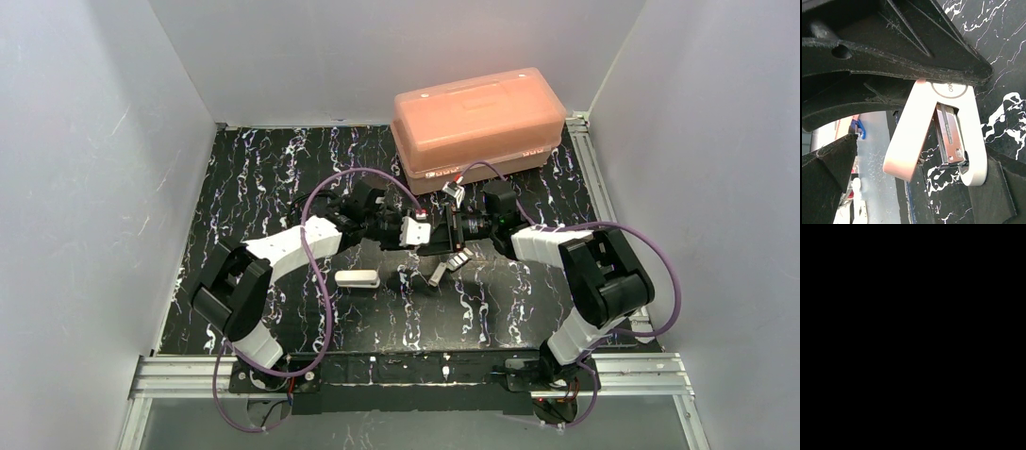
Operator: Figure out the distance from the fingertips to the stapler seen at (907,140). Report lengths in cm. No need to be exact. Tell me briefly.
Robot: Measured from the fingertips, the stapler seen at (907,140) is 5 cm away.
